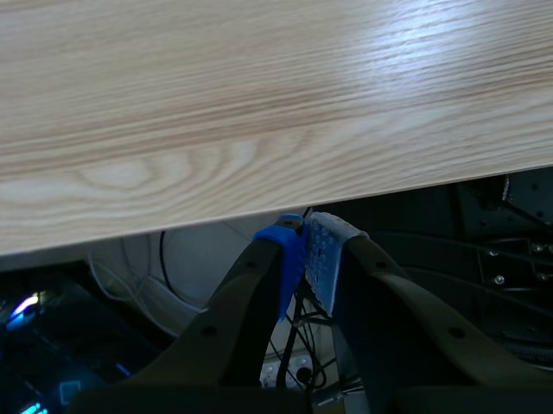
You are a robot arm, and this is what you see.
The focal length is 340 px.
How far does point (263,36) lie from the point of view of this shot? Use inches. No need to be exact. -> 6 inches
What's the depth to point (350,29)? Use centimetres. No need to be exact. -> 16 centimetres
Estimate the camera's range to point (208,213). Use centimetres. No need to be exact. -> 16 centimetres
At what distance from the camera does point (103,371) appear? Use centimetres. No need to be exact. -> 70 centimetres
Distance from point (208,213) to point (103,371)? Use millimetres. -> 711 millimetres
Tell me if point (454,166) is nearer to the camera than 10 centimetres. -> No
